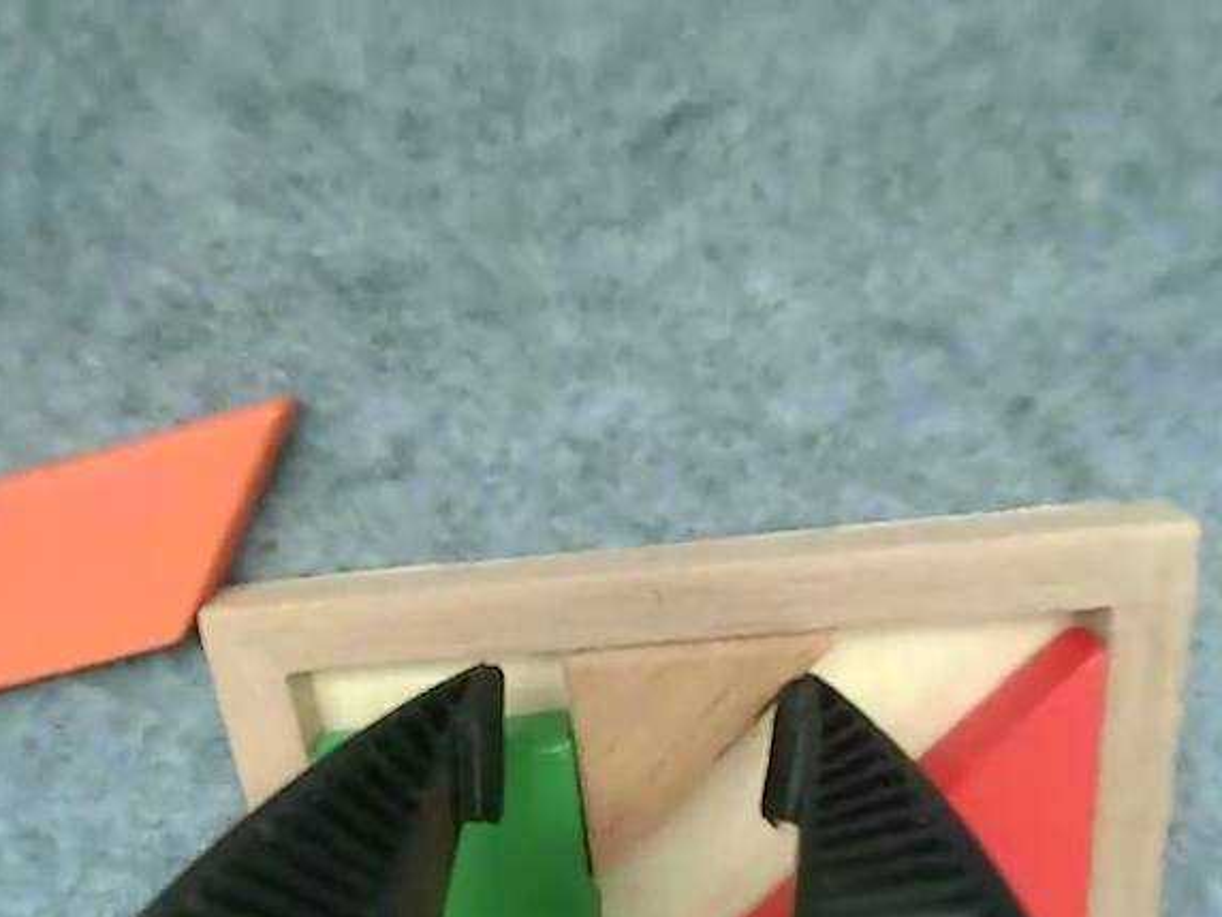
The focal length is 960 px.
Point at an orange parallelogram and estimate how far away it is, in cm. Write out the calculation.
Pixel: (71, 561)
Opposite edges: (48, 464), (105, 663)
Size in pixels = sqrt((105 - 48)^2 + (663 - 464)^2) = 207 px
Real size: about 2.6 cm
Distance from the camera = focal length * real size / size in pixels = 960 * 2.6 / 207 = 12.1 cm
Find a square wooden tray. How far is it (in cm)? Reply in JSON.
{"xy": [710, 584], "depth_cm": 11.8}
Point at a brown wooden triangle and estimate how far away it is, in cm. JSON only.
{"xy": [678, 717], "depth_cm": 12.5}
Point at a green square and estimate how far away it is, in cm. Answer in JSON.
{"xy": [522, 866], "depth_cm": 12.9}
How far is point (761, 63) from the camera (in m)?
0.10
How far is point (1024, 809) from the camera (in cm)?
12.4
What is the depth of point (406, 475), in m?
0.12
